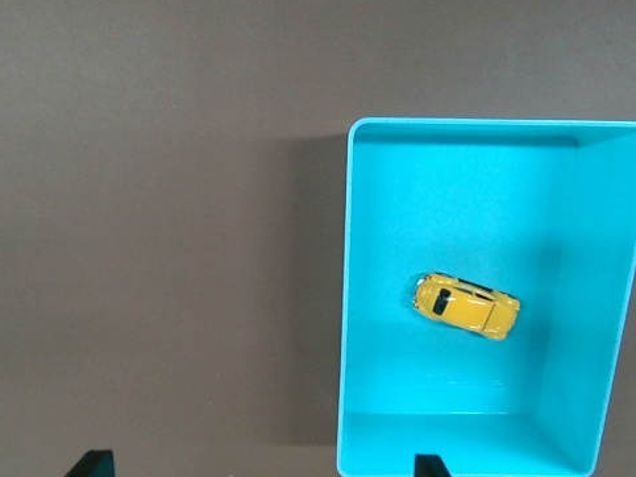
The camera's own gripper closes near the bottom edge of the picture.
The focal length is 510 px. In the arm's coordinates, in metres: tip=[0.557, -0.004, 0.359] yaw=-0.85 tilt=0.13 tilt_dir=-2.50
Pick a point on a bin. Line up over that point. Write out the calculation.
Bin: at (470, 459)
Spot straight below the gripper: (291, 251)
Error right in the image ~ 0.169 m
Error up in the image ~ -0.187 m
Image right, in the arm's axes = (cos(yaw), sin(yaw)) = (cos(-0.85), sin(-0.85)) = (0.660, -0.751)
Image up, in the arm's axes = (-sin(yaw), cos(yaw)) = (0.751, 0.660)
Move = error right * image right + error up * image up = 0.169 * (0.660, -0.751) + (-0.187) * (0.751, 0.660) = (-0.029, -0.250) m
Target = tip + move = (0.557, -0.004) + (-0.029, -0.250) = (0.528, -0.254) m
Length of the move = sqrt((-0.029)**2 + (-0.250)**2) = 0.252 m
Already lined up (within 0.02 m)? 0.252 >= 0.02, so no
